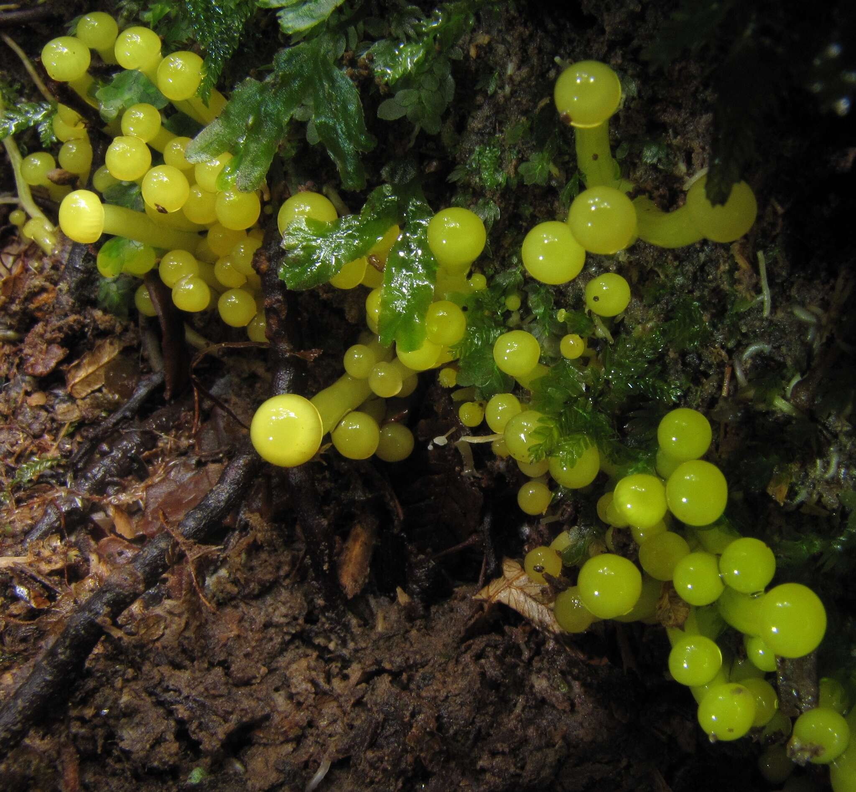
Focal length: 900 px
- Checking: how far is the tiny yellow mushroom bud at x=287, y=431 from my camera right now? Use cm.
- I'd estimate 6.2 centimetres.
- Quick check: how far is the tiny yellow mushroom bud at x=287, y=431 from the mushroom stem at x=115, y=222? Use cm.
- They're about 2.3 centimetres apart.
